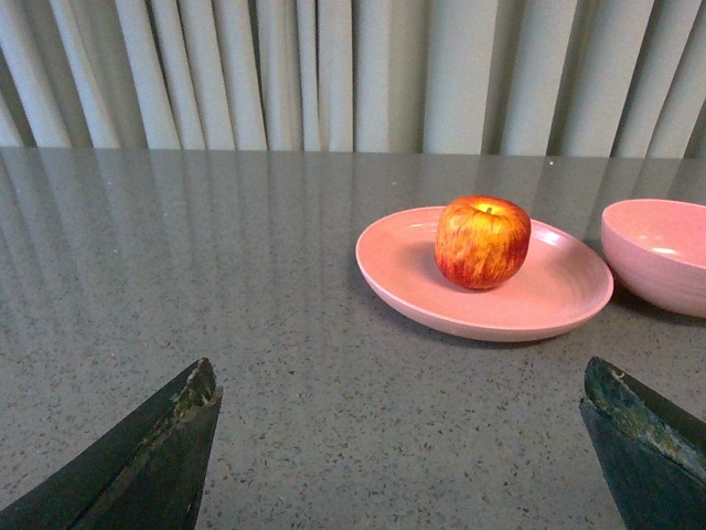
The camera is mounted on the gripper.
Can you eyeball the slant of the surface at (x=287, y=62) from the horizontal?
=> 86°
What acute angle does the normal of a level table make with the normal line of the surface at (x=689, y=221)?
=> 83°
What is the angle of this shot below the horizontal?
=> 29°
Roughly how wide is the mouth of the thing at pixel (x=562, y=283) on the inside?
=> 18.1 cm
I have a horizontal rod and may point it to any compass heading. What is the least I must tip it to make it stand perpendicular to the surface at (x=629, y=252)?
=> 15°
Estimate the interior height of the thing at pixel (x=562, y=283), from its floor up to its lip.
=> 2.5 cm
